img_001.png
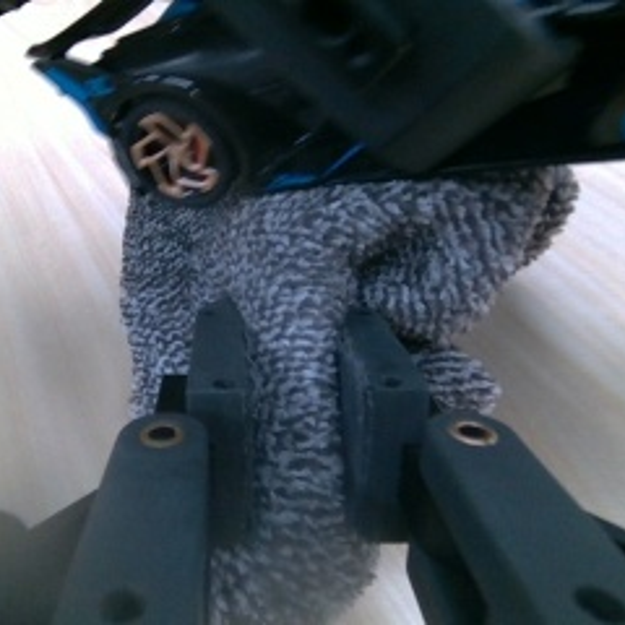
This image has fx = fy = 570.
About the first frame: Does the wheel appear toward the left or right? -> left
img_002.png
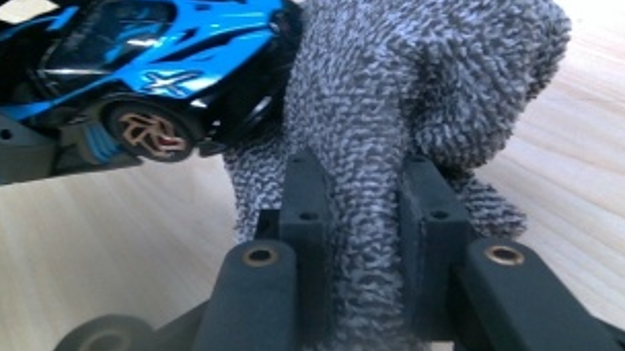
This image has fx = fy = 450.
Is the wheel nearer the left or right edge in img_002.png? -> left
